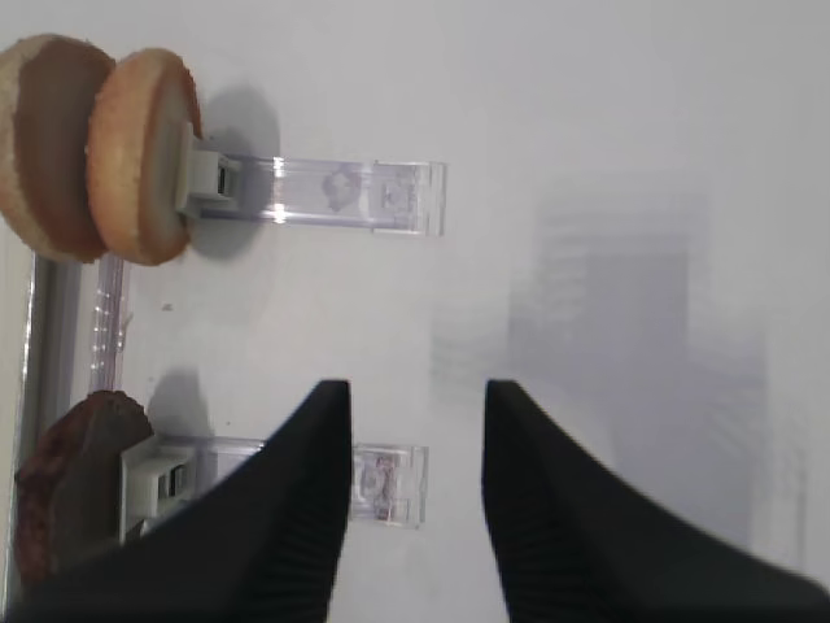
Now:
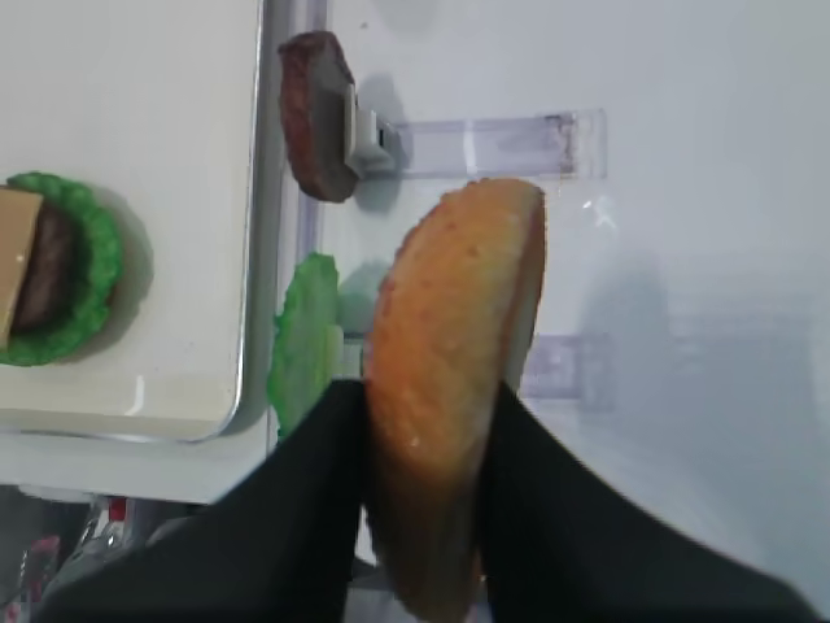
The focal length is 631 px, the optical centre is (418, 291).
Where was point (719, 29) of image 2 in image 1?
[545, 367]
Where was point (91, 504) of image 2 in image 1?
out of view
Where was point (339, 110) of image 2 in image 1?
[107, 489]
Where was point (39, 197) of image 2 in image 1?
out of view
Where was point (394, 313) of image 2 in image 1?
moved
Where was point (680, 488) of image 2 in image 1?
out of view
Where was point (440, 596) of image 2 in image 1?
moved
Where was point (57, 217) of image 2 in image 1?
out of view
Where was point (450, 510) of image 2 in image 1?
moved
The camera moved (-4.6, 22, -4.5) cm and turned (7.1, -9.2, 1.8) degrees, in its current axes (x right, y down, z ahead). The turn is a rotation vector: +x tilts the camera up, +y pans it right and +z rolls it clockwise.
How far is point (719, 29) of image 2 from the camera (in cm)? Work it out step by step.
Match in image 1: (545, 367)
Lens distortion: small
Corrected for the turn = (545, 367) rotated by (-7.1, 9.2, -1.8) degrees = (663, 448)
Parallax in y = 448 − 29 = 419 px
Pixels from centre = 448 − 291 = 157 px
Depth = (focal length × move down − pixels from centre × move ahead) / parallax = (631 × 22 − 157 × (-4.5)) / 419 = (13882 − (-706.5)) / 419 = 14588.5 / 419 = 34.8 cm
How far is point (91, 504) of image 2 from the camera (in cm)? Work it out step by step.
Match in image 1: out of view, so can't triangulate
Depth by eye ≈ 40.8 cm
